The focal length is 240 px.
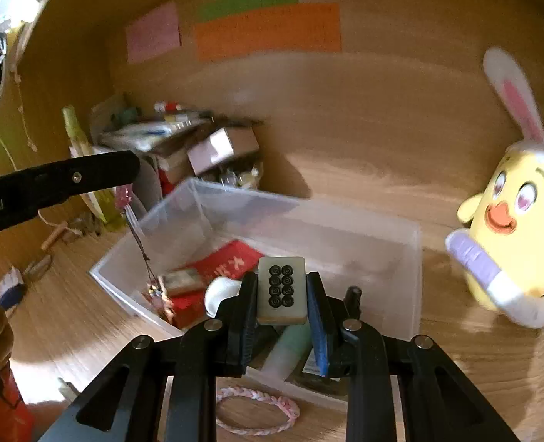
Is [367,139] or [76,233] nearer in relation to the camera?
[367,139]

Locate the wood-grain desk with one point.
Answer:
[360, 181]

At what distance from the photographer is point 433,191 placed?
0.858 ft

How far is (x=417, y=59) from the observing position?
6.97 inches

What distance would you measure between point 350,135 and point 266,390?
0.29 m

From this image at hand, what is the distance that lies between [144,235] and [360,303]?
0.754ft

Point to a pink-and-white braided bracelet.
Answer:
[258, 412]

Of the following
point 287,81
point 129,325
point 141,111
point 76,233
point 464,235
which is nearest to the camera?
point 464,235

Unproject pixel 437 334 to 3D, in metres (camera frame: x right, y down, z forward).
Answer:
(0.160, 0.111, 0.170)

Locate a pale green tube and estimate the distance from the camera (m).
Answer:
[291,347], 0.171 m

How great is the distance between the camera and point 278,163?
34.4cm

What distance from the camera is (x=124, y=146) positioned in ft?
0.86

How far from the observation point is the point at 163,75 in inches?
12.67

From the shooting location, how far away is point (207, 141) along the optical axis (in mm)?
283

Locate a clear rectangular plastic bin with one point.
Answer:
(410, 274)

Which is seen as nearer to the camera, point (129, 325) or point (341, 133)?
point (129, 325)

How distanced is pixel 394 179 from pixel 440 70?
0.16 m

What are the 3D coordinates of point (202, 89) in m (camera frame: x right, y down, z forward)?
(-0.108, -0.202, 0.315)

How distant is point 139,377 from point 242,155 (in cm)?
29.3

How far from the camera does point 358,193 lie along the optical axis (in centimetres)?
31.8

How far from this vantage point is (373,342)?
6.6 cm
